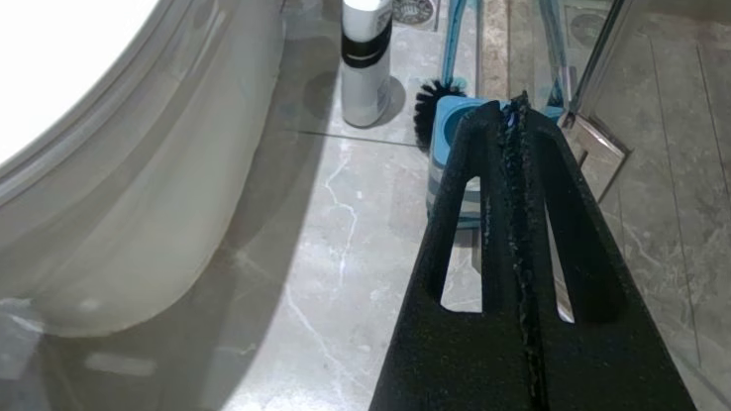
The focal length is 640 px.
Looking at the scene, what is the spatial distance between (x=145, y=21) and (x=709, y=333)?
0.670 meters

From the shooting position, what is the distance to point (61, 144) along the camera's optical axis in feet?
1.363

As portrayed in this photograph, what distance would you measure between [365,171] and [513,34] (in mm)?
320

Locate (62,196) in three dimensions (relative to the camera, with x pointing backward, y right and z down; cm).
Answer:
(-44.1, -19.5, -0.7)

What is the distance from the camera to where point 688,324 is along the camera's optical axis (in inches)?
28.31

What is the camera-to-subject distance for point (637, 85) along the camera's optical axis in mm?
467

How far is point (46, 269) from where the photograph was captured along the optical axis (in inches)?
20.14

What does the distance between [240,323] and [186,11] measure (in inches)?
15.84

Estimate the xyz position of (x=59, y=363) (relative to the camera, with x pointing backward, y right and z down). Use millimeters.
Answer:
(-758, -333, 172)

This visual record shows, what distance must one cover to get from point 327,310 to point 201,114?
10.84 inches

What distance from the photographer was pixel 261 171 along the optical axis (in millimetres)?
874

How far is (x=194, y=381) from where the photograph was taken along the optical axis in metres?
0.744

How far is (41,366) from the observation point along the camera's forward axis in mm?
756

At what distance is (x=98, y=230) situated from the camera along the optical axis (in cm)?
58.0

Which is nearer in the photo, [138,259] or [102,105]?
[102,105]

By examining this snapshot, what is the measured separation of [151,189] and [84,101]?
21.6 centimetres

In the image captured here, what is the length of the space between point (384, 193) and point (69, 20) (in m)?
0.491

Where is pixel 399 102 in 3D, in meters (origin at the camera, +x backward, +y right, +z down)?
(-0.937, 0.052, -0.155)

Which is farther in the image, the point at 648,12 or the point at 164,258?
the point at 164,258

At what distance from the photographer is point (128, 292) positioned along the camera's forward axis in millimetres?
681

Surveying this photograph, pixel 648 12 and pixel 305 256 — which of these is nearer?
pixel 648 12
